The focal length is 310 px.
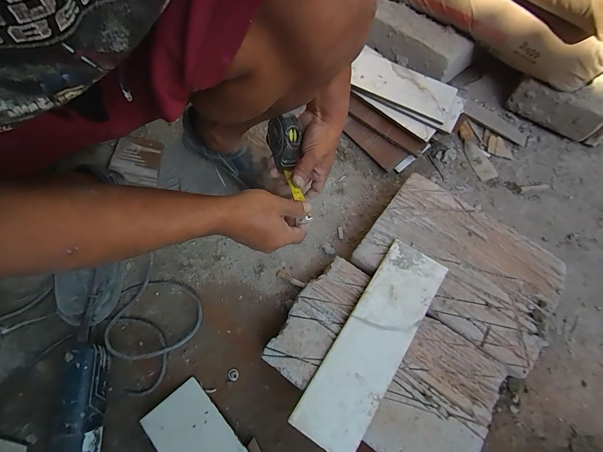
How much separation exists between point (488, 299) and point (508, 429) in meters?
0.200

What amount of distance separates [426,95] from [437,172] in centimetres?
15.6

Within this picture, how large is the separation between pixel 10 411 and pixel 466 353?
0.712m

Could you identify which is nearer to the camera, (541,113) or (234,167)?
(234,167)

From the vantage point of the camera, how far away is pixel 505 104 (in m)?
0.668

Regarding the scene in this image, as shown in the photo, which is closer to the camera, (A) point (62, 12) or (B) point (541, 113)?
(A) point (62, 12)

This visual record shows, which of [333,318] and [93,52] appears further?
[333,318]

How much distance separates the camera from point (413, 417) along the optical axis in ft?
1.359

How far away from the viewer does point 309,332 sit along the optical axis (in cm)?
45.9

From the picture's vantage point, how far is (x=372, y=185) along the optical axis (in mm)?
631

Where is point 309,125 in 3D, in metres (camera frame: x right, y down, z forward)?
(0.011, -0.147, 0.449)

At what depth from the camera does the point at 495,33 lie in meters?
0.577

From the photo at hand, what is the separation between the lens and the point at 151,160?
24.17 inches

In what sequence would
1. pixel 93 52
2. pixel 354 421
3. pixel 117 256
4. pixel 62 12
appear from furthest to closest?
1. pixel 354 421
2. pixel 117 256
3. pixel 93 52
4. pixel 62 12

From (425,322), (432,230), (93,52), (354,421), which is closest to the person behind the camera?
(93,52)

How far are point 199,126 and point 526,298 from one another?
1.921ft

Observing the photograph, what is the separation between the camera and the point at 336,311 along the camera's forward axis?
472 mm

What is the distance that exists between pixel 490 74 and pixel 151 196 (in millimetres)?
761

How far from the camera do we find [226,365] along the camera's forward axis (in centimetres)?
51.3

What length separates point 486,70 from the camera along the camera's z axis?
70.5 centimetres

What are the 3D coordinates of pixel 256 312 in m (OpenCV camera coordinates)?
(-0.079, 0.153, 0.543)

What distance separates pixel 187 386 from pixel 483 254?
52.0cm

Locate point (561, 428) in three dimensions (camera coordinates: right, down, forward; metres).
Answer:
(0.387, 0.300, 0.458)
